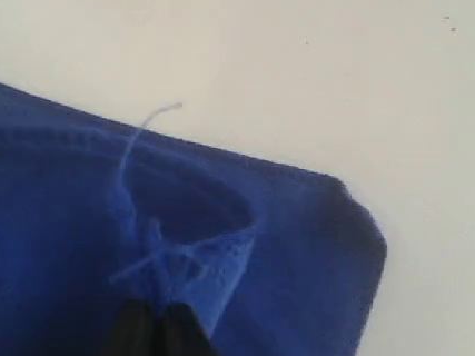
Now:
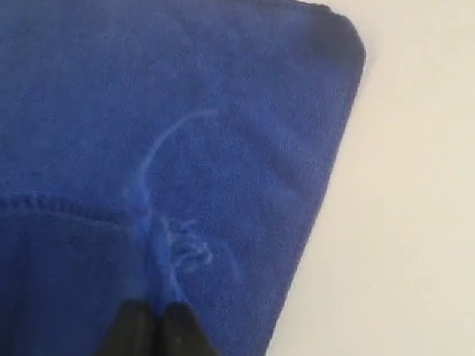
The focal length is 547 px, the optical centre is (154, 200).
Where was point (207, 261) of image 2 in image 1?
out of view
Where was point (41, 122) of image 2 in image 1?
[13, 297]
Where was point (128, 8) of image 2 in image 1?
[113, 164]
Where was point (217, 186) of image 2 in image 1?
out of view
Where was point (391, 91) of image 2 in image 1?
[420, 296]
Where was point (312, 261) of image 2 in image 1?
out of view
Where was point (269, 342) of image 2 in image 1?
out of view
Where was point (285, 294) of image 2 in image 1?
out of view
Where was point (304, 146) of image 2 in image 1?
out of view
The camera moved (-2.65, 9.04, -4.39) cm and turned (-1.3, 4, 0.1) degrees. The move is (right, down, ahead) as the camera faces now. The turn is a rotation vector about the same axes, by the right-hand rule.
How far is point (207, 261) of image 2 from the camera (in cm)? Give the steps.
In image 1: out of view, so can't triangulate
Estimated depth ~ 28.0 cm
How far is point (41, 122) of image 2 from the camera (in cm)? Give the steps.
In image 1: (13, 297)
Lens distortion: small
Without the rotation = (13, 297) rotated by (1.3, -4, -0.1) degrees = (-28, 286)
Parallax in y = 286 - 122 = 164 px
Pixels from centre = 286 - 200 = 86 px
Depth = (focal length * move down - pixels from centre * move ahead) / parallax = (547 * 9.04 - 86 * (-4.39)) / 164 = (4944.88 - (-377.54)) / 164 = 5322.42 / 164 = 32.5 cm
